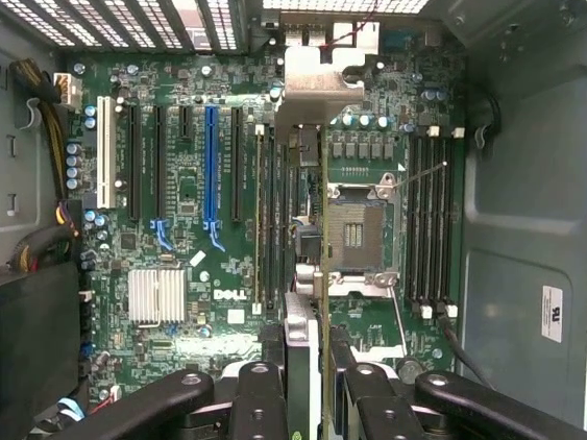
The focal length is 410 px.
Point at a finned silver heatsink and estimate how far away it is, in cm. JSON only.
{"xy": [157, 295], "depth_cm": 32.6}
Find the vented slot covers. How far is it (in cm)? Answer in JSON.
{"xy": [105, 10], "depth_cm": 24.9}
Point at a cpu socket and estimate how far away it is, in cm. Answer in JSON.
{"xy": [357, 230], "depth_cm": 33.5}
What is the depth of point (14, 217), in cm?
27.1
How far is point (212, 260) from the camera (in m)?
0.333
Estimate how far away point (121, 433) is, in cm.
7.9
